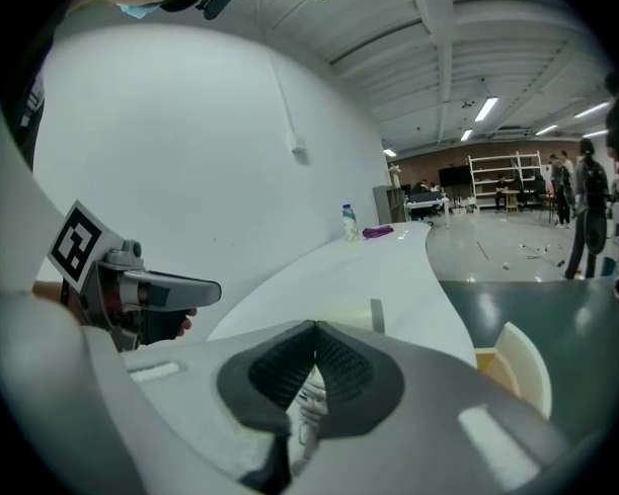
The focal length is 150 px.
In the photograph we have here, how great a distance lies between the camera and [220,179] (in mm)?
490

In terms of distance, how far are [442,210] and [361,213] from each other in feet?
16.812

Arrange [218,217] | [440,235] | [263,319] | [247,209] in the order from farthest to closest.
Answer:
[440,235]
[247,209]
[218,217]
[263,319]

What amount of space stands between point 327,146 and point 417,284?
3.378ft

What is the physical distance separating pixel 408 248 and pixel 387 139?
483.4 cm

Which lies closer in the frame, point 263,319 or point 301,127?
point 263,319

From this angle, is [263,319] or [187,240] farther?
[187,240]

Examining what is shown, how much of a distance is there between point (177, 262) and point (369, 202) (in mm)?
1499

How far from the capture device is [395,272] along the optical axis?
15.78 inches

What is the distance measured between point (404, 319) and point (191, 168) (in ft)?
2.382

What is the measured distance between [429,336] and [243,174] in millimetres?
731

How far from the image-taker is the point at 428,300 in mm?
261

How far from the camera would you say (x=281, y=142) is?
67.6cm

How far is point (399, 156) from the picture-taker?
4.243 meters

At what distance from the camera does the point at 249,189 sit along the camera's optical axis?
1.889 feet

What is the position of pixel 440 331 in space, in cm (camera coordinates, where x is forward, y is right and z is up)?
(18.5, 21.3, -14.1)

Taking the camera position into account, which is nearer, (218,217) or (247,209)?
(218,217)

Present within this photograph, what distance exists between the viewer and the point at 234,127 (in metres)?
0.505

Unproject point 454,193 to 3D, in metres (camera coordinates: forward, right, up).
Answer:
(3.864, 4.999, 1.855)

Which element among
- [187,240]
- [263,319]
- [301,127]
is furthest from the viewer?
[301,127]

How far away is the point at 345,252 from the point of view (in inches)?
26.39

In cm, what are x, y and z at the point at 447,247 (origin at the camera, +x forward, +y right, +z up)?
(228.7, 260.9, -1.2)

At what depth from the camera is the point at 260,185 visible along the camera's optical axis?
610 millimetres
